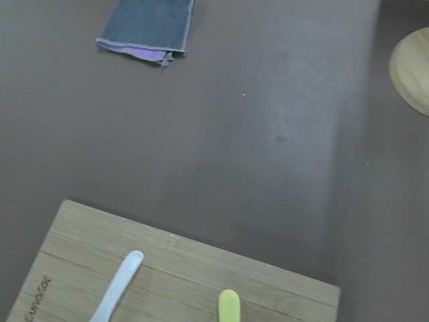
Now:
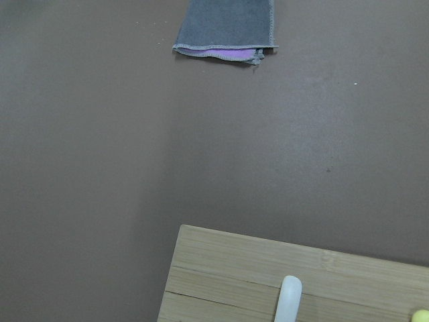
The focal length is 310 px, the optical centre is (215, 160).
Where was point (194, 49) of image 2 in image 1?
[113, 44]
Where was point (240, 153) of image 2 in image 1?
[132, 145]
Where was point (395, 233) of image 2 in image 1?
[237, 227]
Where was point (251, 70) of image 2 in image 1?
[159, 70]
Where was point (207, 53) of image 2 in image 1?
[123, 49]
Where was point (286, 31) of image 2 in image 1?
[199, 37]
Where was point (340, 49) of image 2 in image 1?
[241, 60]
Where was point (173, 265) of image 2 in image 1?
[50, 232]
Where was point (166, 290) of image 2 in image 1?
[41, 250]
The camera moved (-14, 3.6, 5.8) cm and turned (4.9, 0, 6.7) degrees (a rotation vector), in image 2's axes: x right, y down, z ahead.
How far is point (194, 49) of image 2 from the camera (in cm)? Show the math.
Match in image 1: (113, 44)
Lens distortion: small
With the camera's turn undone = (113, 44) rotated by (-4.9, 0, -6.7) degrees = (105, 86)
Disparity in x = 105 - 194 = -89 px
Pixels from centre = 105 - 215 = -110 px
Depth = (focal length * move right - pixels from centre * move ahead) / disparity = (310 * (-14) - (-110) * 5.8) / (-89) = (-4340 - (-638)) / (-89) = -3702 / (-89) = 41.6 cm
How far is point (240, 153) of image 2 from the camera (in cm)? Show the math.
Match in image 1: (132, 145)
Lens distortion: small
With the camera's turn undone = (132, 145) rotated by (-4.9, 0, -6.7) degrees = (132, 181)
Disparity in x = 132 - 240 = -108 px
Pixels from centre = 132 - 215 = -83 px
Depth = (focal length * move right - pixels from centre * move ahead) / disparity = (310 * (-14) - (-83) * 5.8) / (-108) = (-4340 - (-481.4)) / (-108) = -3858.6 / (-108) = 35.7 cm
